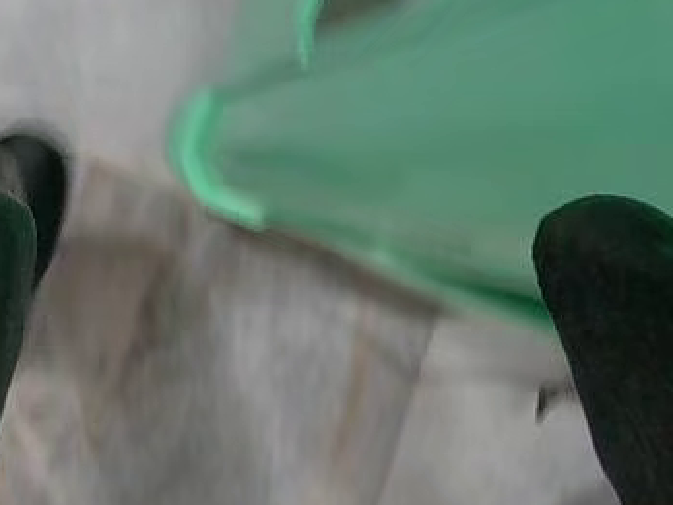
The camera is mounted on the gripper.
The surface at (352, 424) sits 0.683 m from the camera.
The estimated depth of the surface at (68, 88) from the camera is 0.568 m.
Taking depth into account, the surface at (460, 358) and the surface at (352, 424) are 0.109 m apart.
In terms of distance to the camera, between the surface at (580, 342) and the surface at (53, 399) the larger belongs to the surface at (53, 399).
